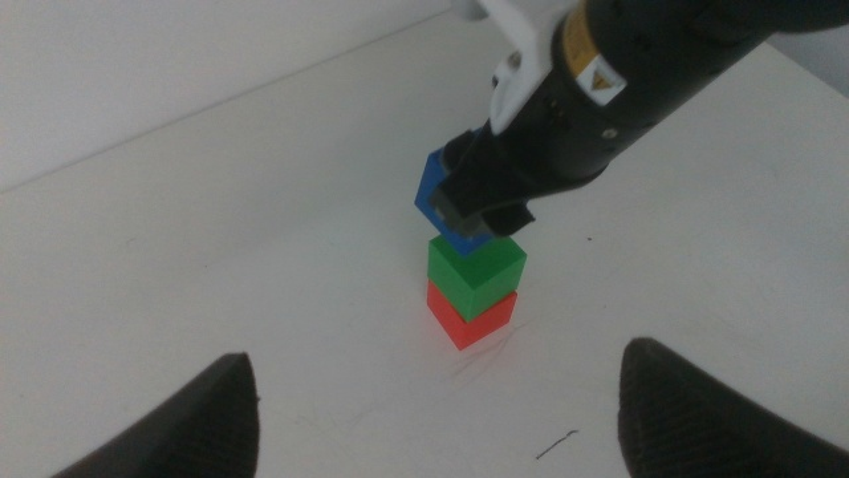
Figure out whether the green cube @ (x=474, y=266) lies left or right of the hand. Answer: right
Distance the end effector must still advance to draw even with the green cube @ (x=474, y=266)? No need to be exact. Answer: 0.27 m
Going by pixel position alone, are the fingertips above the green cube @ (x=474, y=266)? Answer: no
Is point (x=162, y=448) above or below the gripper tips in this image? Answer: below
